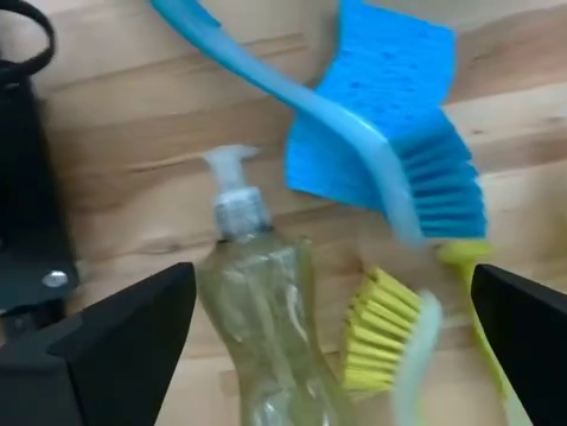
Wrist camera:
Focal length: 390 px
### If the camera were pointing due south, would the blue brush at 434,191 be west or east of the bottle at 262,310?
west

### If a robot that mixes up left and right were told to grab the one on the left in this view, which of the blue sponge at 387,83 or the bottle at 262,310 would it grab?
the blue sponge

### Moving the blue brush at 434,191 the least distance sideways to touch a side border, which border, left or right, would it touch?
right

